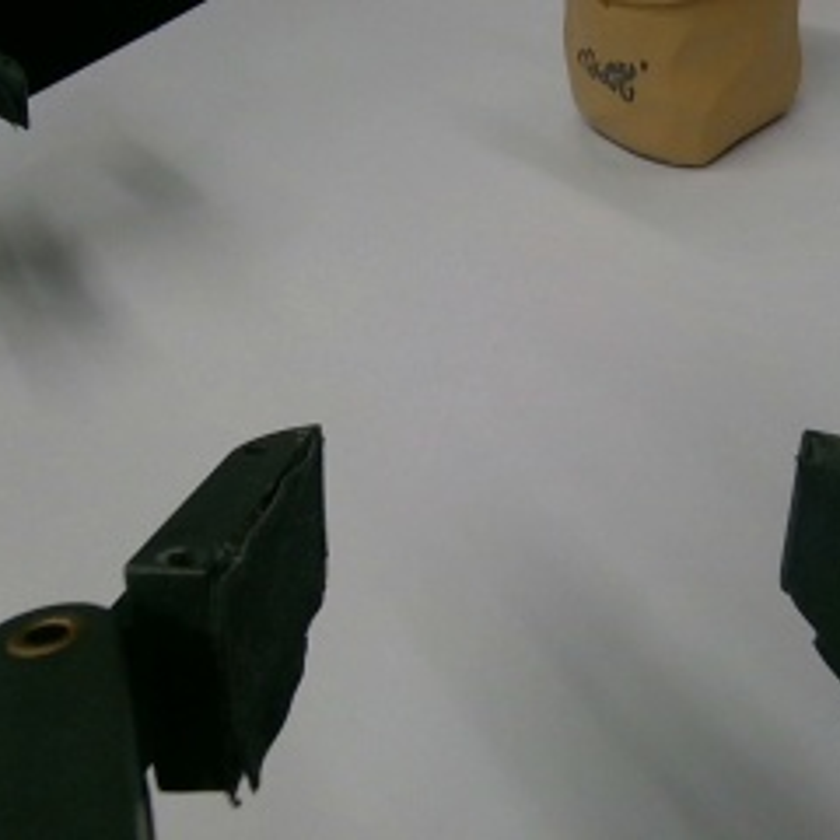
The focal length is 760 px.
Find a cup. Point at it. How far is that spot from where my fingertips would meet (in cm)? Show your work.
Where the fingertips would meet: pixel (541, 478), depth ≈ 11.2 cm
Cup: pixel (684, 71), depth ≈ 24.0 cm
Ahead = object depth - fingertip depth = 24.0 - 11.2 = 12.8 cm
Right of the fingertips ≈ 5.6 cm
Down from the fingertips ≈ -11.9 cm
Total distance = √(ahead² + right² + down²) = √(12.8² + 5.6² + (-11.9)²) = 18.4 cm
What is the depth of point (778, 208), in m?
0.238
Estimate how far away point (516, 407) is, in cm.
21.9
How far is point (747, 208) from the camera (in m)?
0.242
